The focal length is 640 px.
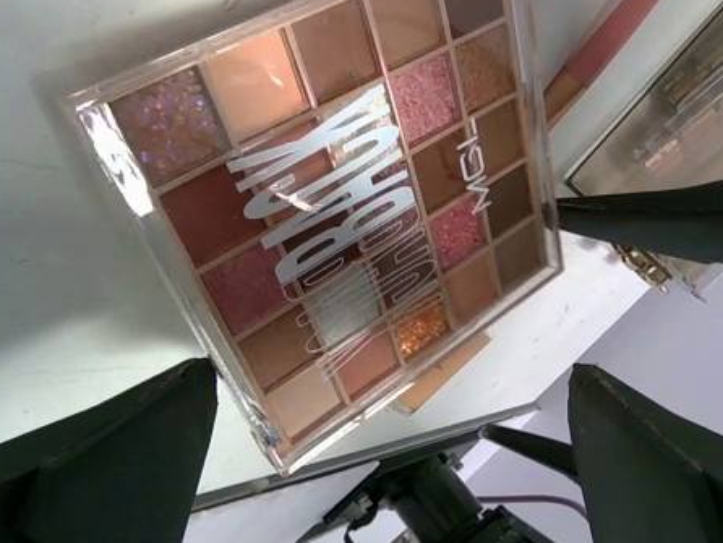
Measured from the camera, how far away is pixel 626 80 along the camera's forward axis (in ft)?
0.864

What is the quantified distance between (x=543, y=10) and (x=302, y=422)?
0.140 metres

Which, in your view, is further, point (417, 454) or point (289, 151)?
point (417, 454)

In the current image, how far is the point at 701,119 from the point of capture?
0.290m

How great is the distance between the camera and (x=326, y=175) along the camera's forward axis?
0.468 feet

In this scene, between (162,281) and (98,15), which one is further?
(162,281)

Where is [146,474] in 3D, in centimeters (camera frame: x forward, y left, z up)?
(11.3, 3.8, -3.6)

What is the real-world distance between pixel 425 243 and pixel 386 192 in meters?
0.021

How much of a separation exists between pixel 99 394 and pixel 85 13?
120 millimetres

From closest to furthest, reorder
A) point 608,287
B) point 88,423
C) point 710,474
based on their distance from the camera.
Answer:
1. point 710,474
2. point 88,423
3. point 608,287

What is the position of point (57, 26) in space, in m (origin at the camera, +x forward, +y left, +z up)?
(0.112, 0.051, 0.041)

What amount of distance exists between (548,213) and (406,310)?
2.28 inches

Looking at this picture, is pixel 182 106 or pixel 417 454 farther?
pixel 417 454

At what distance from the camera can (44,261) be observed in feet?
0.482

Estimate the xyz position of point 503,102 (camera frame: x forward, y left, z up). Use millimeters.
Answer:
(165, -37, 44)

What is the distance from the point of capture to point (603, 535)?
0.377 feet

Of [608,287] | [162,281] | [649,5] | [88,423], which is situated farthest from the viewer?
[608,287]

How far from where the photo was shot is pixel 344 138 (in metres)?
0.142

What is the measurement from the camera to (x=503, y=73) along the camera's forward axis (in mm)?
162

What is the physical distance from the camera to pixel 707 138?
0.996 ft

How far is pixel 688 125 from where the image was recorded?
28.9 centimetres

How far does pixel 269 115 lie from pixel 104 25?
33mm

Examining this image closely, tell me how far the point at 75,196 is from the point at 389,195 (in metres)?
0.069
